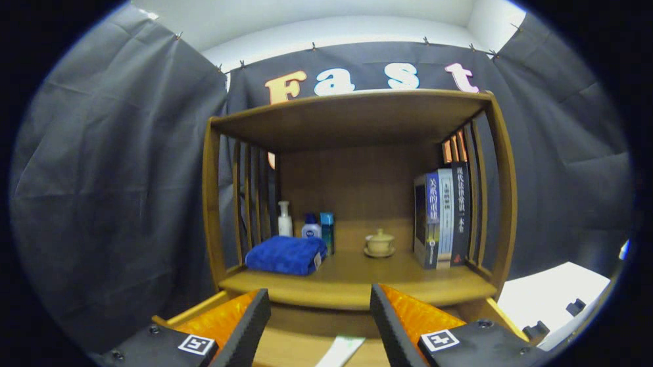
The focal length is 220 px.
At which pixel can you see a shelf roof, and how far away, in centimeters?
(354, 116), 51.9 centimeters

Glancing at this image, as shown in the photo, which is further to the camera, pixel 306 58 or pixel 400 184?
pixel 306 58

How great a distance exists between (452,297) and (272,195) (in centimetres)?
71.0

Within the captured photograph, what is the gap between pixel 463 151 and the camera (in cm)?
55.4

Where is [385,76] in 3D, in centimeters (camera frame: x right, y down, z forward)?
(46.9, -99.9, 149.8)

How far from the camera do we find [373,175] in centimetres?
75.9

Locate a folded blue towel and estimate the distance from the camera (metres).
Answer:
(285, 254), 0.568 metres

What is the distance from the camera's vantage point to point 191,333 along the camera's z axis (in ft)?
0.206

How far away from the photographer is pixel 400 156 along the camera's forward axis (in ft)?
2.421

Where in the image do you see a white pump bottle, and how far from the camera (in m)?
(285, 220), 0.776 m

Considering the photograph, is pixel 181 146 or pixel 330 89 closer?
pixel 181 146

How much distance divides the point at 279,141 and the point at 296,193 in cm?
24.3

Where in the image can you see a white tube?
[340, 356]

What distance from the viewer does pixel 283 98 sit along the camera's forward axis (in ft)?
5.604

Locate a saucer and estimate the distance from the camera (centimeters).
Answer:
(385, 255), 66.0 centimeters

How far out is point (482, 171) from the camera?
1.524 feet

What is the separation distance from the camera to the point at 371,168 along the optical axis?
76.2 cm

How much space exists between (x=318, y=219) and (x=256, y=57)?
7.200ft

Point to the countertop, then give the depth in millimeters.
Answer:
(354, 280), 499 millimeters

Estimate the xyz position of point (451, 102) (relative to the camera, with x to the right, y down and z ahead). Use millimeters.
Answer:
(284, -219, 403)

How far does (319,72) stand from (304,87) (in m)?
0.216

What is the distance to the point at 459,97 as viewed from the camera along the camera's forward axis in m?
0.370
